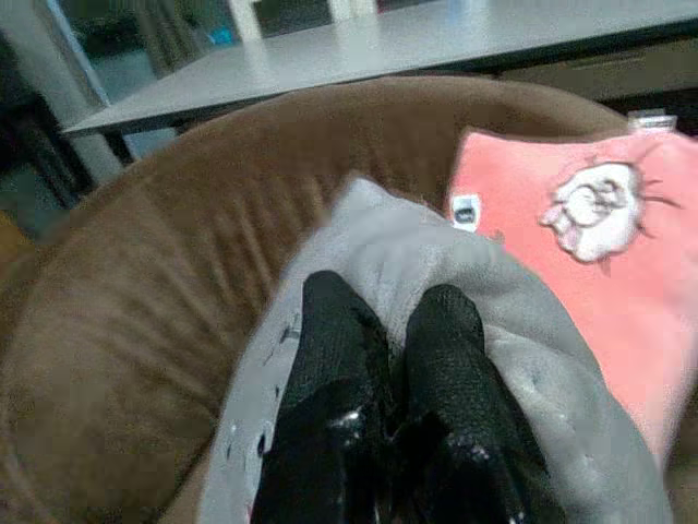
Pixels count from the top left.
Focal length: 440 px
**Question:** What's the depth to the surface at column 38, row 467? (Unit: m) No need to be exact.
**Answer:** 0.46

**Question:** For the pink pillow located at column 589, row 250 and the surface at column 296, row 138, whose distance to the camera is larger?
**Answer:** surface at column 296, row 138

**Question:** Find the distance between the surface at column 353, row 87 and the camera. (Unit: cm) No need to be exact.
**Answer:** 62

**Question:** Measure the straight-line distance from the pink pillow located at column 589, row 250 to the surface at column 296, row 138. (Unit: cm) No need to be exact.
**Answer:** 39

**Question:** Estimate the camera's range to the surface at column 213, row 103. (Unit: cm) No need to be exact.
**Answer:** 81

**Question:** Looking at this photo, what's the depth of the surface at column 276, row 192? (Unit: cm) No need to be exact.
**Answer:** 61

